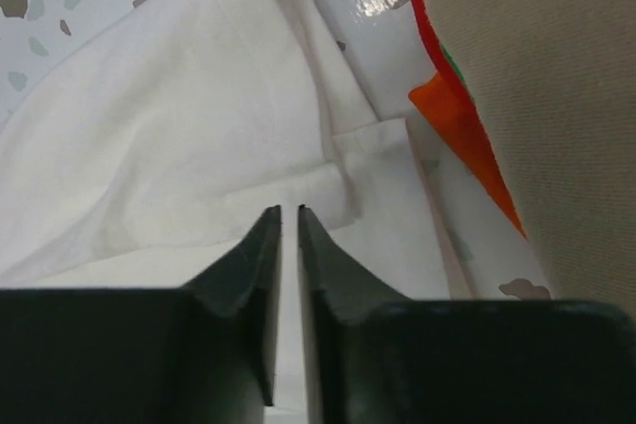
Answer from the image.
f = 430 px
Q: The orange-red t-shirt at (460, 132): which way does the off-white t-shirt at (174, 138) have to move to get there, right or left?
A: right
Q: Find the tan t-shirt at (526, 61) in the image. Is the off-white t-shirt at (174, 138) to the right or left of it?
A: left
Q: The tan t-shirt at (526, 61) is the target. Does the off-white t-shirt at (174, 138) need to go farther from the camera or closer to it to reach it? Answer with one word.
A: closer
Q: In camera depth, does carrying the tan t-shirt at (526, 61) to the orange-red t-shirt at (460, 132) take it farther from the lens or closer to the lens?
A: farther
